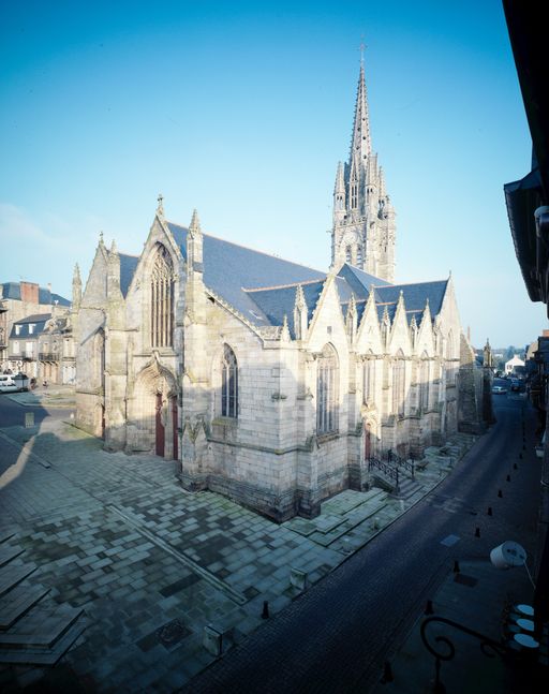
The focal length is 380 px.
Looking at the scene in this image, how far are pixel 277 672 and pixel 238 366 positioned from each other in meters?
11.6

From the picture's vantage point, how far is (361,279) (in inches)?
1305

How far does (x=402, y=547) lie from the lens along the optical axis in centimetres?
1502

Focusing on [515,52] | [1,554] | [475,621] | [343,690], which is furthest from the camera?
[1,554]

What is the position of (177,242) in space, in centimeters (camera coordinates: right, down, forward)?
(-556, -596, 2180)

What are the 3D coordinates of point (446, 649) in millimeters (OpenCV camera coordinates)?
(4410, 7749, 9750)

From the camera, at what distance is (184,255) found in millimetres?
21641

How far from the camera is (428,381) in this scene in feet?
98.4

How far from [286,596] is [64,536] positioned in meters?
8.99

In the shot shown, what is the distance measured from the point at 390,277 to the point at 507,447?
25920 millimetres

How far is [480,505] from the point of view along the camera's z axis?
1966 cm

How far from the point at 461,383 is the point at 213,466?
28.2 meters

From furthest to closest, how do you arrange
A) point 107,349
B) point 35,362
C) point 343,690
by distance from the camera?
point 35,362
point 107,349
point 343,690

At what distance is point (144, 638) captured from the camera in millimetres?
9891

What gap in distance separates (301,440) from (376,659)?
8696 mm

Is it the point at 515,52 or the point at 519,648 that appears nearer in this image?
the point at 515,52

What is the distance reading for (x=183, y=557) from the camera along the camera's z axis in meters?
13.6

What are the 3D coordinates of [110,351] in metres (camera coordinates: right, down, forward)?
(-10.38, 0.27, 24.16)

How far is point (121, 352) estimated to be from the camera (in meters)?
24.6

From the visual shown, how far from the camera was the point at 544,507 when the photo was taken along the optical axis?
11867 millimetres

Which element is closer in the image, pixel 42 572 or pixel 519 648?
pixel 519 648

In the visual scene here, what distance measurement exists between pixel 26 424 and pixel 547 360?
3718 centimetres

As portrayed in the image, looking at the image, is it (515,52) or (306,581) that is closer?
(515,52)
